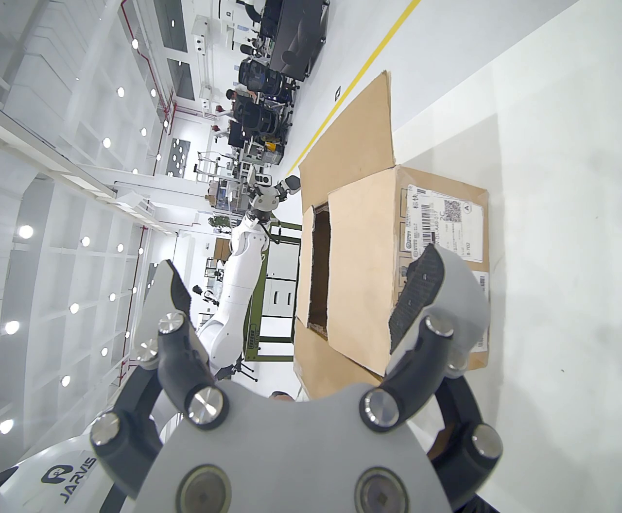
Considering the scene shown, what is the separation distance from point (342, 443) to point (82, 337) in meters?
7.20

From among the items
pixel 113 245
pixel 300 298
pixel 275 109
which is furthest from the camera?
pixel 113 245

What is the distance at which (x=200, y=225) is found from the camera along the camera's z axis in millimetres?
6575

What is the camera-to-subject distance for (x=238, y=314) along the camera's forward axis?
0.64m

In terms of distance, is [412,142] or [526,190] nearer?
[526,190]

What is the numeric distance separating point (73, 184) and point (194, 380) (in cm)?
631.3

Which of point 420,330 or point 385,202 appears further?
point 385,202

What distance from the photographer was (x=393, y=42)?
1.58 metres

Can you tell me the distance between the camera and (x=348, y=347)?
305 millimetres

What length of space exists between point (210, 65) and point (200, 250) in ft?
15.13

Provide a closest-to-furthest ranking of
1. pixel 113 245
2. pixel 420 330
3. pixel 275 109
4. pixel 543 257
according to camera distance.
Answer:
pixel 420 330 < pixel 543 257 < pixel 275 109 < pixel 113 245

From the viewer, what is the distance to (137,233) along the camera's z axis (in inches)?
265.91

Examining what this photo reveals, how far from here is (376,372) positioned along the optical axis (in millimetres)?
252

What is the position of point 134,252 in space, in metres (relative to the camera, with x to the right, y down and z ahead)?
(-4.883, 0.164, 6.661)

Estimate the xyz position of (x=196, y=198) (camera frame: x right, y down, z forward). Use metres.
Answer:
(-2.651, -1.213, 5.794)

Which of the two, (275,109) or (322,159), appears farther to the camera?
(275,109)

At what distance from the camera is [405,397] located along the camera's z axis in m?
0.06

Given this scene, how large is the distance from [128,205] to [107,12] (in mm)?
3693

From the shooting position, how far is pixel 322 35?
9.787 ft

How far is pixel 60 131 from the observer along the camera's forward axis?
140.50 inches

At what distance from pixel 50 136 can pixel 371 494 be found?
5606 millimetres

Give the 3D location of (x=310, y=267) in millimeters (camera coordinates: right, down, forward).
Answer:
(16, 41, 463)

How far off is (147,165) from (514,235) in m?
7.54
